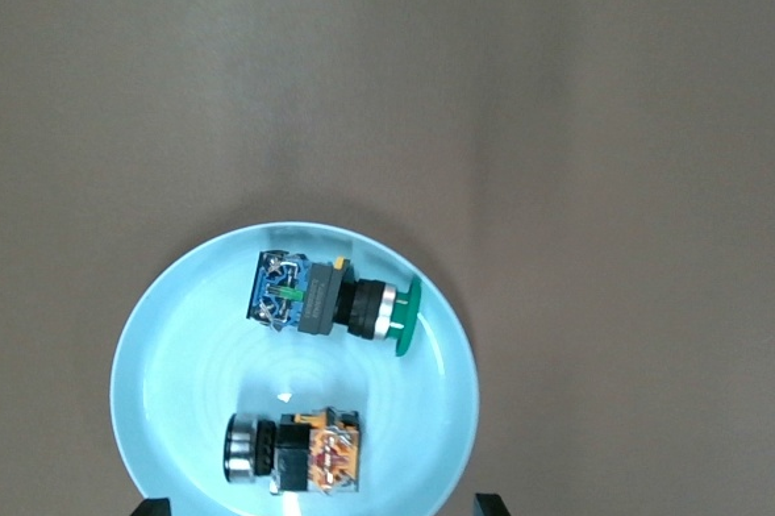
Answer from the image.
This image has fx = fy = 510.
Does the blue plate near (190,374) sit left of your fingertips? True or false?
true
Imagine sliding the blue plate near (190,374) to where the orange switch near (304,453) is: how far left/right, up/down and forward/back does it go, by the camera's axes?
right: 6.3 centimetres, down: 3.6 centimetres and back: 2.2 centimetres
